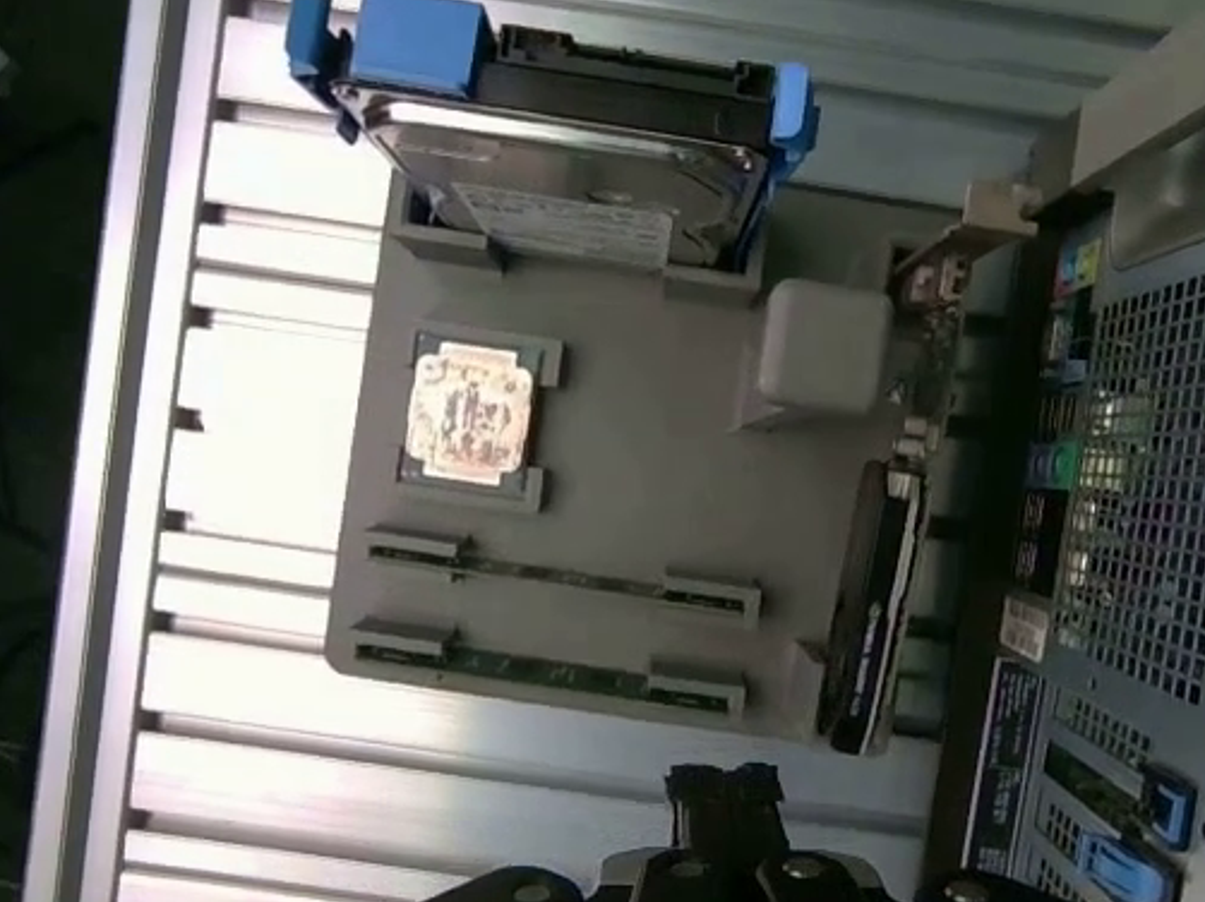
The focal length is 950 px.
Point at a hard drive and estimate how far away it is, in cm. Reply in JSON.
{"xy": [550, 145], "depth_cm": 21.4}
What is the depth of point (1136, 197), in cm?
29.8
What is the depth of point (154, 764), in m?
0.37
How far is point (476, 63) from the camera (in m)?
0.20
